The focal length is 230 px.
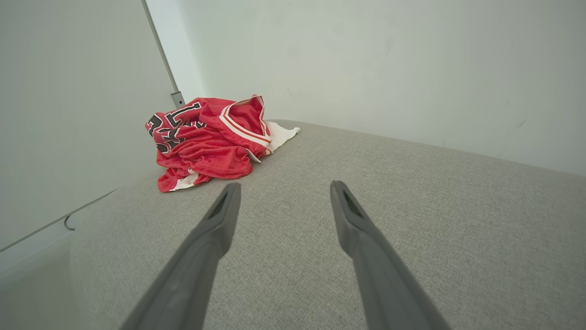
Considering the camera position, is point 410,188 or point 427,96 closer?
point 410,188

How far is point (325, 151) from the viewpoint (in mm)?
368

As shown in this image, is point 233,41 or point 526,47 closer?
point 526,47

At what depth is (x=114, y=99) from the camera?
0.846 metres

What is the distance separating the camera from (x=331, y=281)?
0.615 ft

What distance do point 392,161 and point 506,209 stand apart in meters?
0.136

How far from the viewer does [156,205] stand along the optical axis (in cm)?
33.7

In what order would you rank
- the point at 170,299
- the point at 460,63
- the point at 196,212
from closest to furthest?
the point at 170,299 < the point at 196,212 < the point at 460,63

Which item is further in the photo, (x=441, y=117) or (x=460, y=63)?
(x=441, y=117)

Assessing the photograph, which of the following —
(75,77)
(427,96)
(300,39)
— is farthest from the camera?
(75,77)

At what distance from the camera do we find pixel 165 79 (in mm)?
947

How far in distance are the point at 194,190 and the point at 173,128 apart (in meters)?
0.123

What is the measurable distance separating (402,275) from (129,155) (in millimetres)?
1148

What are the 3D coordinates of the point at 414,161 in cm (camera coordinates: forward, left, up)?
(30.7, -16.6, 2.9)

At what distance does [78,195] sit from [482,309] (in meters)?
1.223

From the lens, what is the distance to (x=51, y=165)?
30.58 inches

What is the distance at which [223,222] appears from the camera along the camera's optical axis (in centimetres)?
8.8

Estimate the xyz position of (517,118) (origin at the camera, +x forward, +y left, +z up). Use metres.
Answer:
(0.401, -0.417, 0.121)

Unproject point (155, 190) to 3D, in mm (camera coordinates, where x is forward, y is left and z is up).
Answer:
(373, 232, -14)

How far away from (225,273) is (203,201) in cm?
13.0

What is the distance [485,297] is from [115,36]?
3.922ft

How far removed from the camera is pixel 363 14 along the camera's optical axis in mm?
489

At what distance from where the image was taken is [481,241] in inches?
7.48
